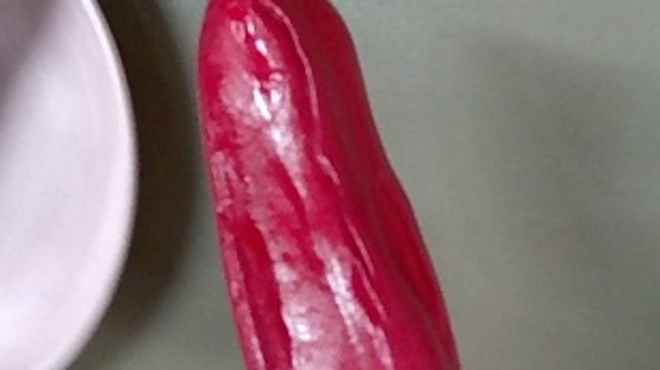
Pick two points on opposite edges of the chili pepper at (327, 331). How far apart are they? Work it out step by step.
True size ≈ 3.2 cm
Edges: (241, 342), (448, 316)
Size in pixels = √((448 − 241)² + (342 − 316)²) = 209 px
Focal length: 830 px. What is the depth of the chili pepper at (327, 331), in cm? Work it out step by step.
Distance = focal length × true size / size in pixels = 830 × 3.2 / 209 = 12.7 cm
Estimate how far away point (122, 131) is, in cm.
23.9
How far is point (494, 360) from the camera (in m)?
0.26
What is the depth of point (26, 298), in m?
0.27
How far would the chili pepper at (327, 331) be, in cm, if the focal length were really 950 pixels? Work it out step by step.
Distance = focal length × true size / size in pixels = 950 × 3.2 / 209 = 14.5 cm
